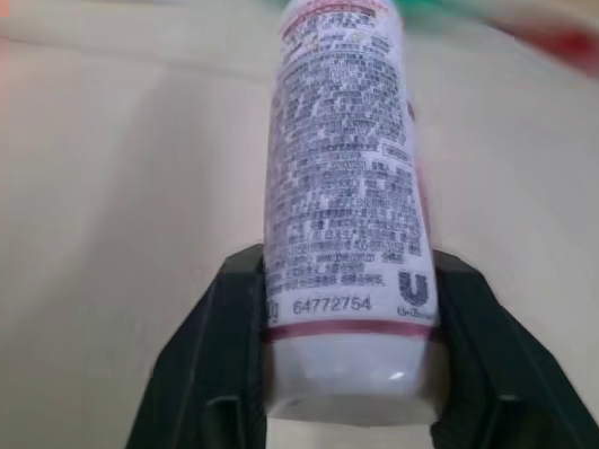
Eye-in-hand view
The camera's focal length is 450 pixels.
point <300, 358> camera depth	0.064 meters
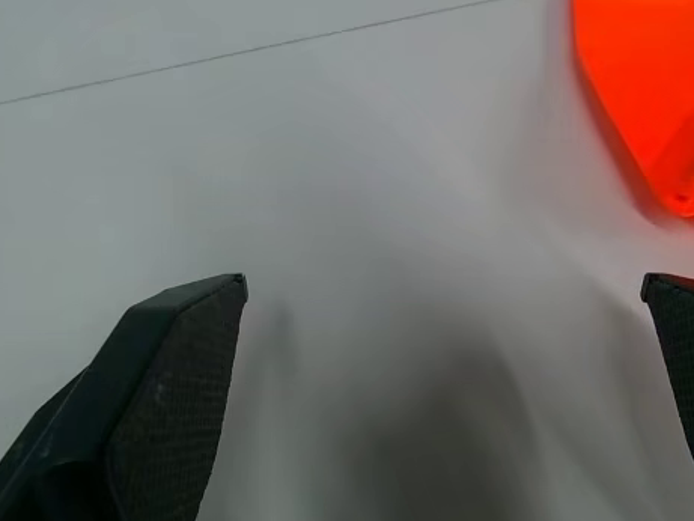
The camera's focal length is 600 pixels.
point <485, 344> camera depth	0.132 meters
